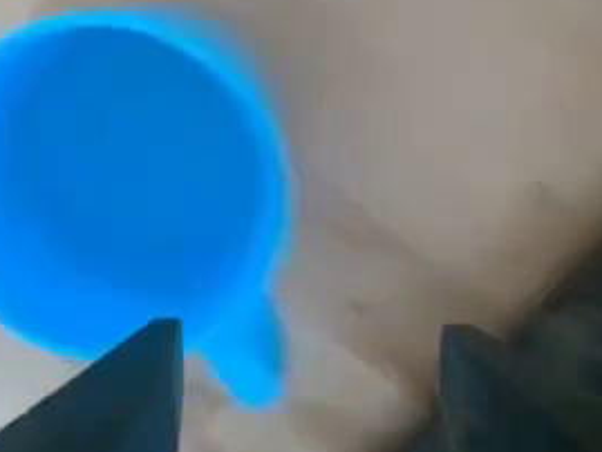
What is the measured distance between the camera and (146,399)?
75 millimetres

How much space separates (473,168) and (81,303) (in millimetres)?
149

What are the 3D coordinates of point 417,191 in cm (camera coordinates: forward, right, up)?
(27.0, 4.2, 1.3)

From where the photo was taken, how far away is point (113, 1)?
241mm

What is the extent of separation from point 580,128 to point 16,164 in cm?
19.1

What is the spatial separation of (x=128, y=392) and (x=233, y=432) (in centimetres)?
23.6

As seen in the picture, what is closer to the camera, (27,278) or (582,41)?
(27,278)

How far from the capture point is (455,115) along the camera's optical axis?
0.261 metres

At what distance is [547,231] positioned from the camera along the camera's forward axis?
27.9cm

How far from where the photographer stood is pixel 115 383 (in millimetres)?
78

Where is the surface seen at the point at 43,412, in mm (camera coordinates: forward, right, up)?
(69, -25, -18)

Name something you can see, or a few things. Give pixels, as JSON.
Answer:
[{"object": "light blue mug", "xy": [99, 180]}]

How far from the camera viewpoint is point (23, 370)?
285 millimetres

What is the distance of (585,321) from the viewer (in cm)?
26.4

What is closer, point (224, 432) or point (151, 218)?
point (151, 218)

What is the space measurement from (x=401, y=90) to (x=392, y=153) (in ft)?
0.073

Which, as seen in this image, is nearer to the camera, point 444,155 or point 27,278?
point 27,278

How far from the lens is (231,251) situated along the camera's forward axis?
0.610ft
